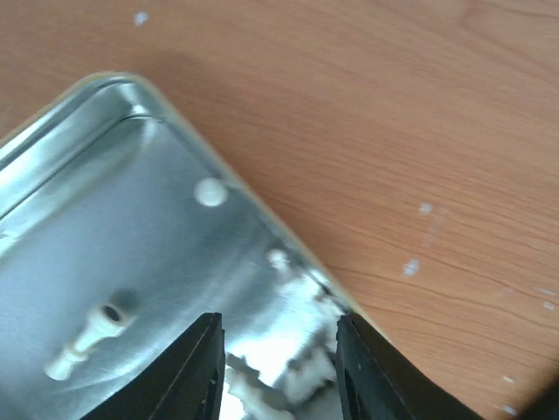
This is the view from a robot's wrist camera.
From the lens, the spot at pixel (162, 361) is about 0.067 meters away.
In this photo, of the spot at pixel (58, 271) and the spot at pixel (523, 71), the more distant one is the spot at pixel (523, 71).
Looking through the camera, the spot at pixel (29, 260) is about 0.175 meters away.
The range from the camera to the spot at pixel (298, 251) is 0.193 meters.
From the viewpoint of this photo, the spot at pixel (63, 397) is 0.172 meters away.
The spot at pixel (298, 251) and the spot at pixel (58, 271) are 0.127 meters apart.
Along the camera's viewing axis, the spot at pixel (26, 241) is 0.175 meters out.
